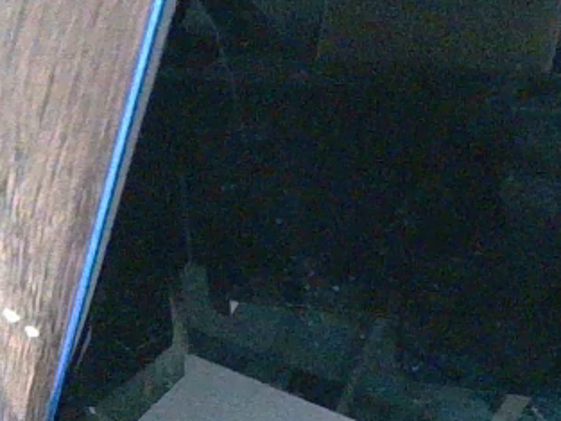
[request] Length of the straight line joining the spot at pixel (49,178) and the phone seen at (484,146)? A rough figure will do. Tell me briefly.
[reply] That's roughly 0.05 m.
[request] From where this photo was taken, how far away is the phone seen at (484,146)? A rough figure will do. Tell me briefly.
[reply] About 0.07 m.
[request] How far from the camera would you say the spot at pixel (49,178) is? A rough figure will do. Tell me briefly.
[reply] Maybe 0.08 m.
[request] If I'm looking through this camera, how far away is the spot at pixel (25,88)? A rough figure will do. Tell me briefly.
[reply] Maybe 0.08 m.
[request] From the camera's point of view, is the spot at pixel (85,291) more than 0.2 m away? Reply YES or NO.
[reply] NO
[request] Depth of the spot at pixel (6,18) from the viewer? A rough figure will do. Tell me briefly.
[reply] Estimated at 0.08 m.
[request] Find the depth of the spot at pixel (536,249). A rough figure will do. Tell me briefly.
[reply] I'd say 0.08 m.
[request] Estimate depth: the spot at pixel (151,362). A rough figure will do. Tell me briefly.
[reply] I'd estimate 0.09 m.
